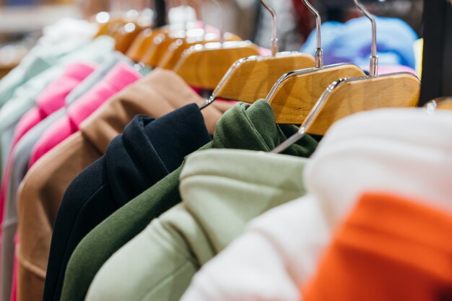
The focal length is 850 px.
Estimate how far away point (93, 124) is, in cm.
130.7
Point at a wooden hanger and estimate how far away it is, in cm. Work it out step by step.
Pixel: (211, 61)
Edge pixels: (178, 74), (255, 45)
Span in the image = √((255 - 178)² + (74 - 45)²) = 82 px
True span ≈ 15.0 cm
Distance from the camera = focal length · true span / span in the image = 850 · 15.0 / 82 = 155.5 cm
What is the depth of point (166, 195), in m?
1.071
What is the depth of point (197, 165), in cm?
99.5
